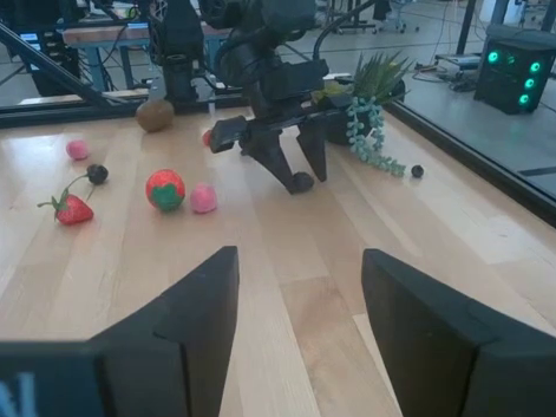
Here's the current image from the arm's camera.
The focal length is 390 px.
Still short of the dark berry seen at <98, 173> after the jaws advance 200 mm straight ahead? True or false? true
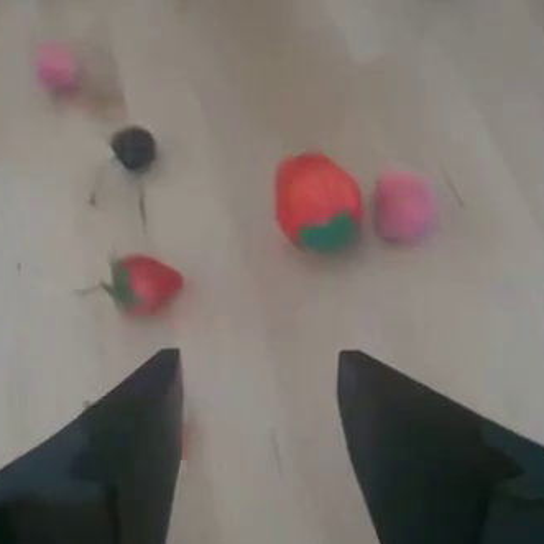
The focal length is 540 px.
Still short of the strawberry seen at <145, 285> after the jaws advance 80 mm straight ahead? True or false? true
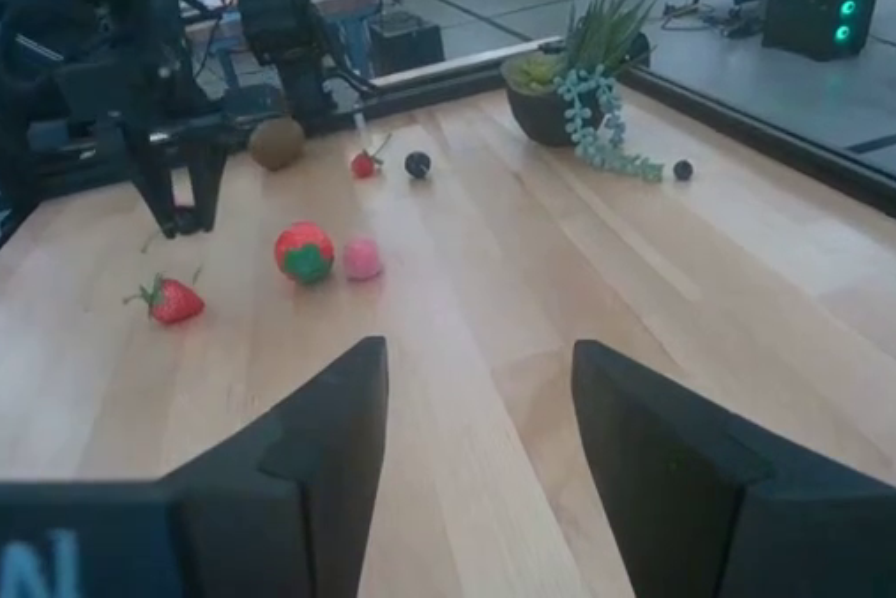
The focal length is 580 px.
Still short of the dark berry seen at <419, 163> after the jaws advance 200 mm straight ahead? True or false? true
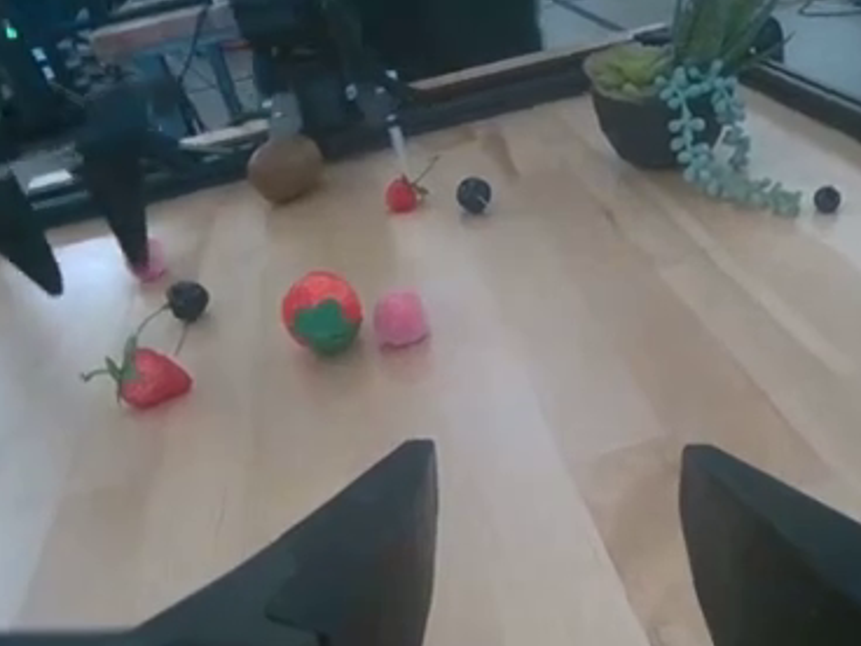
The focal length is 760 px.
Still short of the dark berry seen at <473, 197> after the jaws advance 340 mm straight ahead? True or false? true
